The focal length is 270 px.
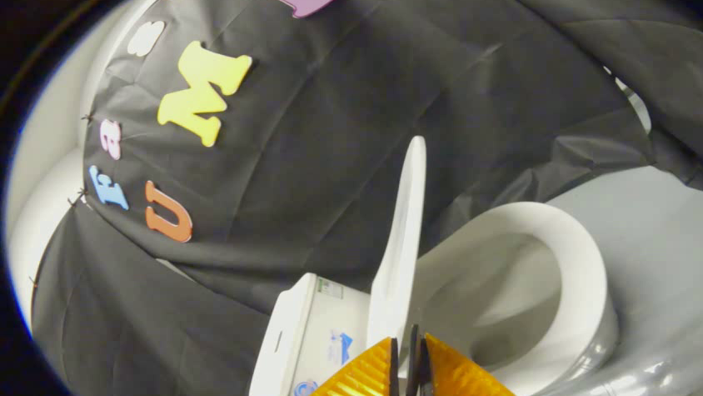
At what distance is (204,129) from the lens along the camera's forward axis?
885mm

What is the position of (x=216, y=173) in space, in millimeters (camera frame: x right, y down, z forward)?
(-563, -130, 1009)

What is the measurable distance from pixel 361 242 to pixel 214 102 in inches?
35.70

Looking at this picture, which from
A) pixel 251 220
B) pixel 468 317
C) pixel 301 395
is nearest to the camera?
pixel 301 395

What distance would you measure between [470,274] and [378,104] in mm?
649

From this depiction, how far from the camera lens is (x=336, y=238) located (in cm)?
117.2

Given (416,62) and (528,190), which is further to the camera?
(528,190)

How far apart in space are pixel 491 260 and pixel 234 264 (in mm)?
1303

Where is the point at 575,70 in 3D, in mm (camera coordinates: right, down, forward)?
(606, -477, 484)

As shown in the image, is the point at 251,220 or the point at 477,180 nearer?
the point at 477,180

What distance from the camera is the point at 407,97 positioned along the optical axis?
79.6 cm

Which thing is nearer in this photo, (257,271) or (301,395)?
(301,395)

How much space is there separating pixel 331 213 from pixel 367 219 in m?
0.150

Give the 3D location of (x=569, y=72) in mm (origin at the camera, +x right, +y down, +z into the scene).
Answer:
(595, -470, 507)

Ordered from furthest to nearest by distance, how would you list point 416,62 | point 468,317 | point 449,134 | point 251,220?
point 251,220 > point 449,134 > point 416,62 > point 468,317

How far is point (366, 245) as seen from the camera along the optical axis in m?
1.181

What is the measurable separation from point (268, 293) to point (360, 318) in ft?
3.391

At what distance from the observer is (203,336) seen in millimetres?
1103

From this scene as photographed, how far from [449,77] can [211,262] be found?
4.861 feet

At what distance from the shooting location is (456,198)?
0.987m

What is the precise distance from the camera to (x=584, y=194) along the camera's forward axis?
0.675m

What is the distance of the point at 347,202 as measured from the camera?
1.055 metres

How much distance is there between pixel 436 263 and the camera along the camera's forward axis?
0.466 meters
